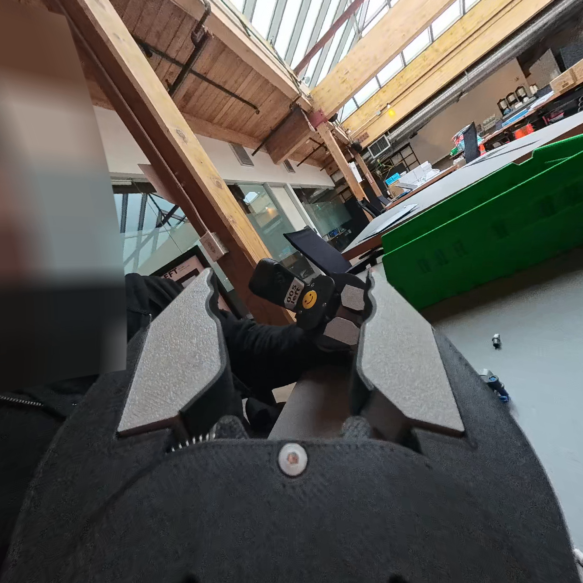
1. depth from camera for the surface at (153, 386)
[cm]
6.8 cm
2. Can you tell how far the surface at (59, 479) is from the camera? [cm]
5.0 cm
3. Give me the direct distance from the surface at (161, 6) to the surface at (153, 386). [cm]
355.9 cm
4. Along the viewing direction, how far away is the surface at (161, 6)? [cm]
221.3 cm
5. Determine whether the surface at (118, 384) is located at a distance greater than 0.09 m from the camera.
Nope
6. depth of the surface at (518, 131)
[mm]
3577 mm
